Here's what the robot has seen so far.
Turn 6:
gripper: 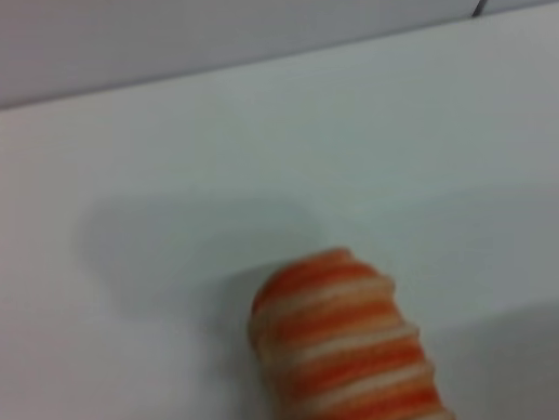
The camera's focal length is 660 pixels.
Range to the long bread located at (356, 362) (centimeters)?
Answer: 23.2 cm
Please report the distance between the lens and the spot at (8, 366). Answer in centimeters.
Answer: 26.5 cm
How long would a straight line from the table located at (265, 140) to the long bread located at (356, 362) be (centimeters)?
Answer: 12.9 cm
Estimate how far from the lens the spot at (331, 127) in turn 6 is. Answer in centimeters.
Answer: 32.7 cm
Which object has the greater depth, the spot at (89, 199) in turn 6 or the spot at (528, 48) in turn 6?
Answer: The spot at (528, 48) in turn 6
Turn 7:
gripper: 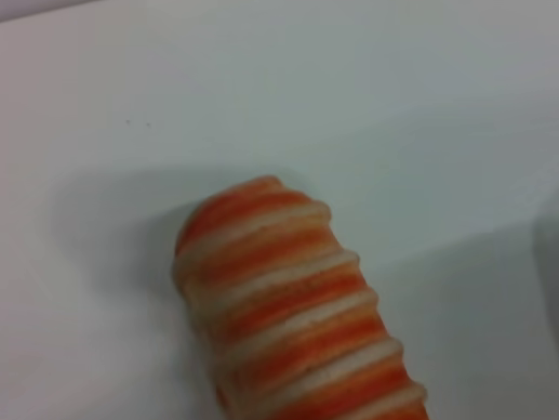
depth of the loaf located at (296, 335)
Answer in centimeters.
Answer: 20.8 cm
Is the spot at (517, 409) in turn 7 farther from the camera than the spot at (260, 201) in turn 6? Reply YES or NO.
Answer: NO
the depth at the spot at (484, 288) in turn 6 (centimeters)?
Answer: 29.6 cm
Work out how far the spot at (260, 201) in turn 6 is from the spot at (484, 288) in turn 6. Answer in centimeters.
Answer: 10.9 cm
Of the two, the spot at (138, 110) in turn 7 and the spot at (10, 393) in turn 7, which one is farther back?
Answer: The spot at (138, 110) in turn 7
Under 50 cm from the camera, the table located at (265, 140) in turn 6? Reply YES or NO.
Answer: YES
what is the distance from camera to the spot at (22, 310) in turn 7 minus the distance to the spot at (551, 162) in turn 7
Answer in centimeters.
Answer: -4.7 cm
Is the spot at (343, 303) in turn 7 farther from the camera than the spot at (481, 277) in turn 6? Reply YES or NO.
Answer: NO
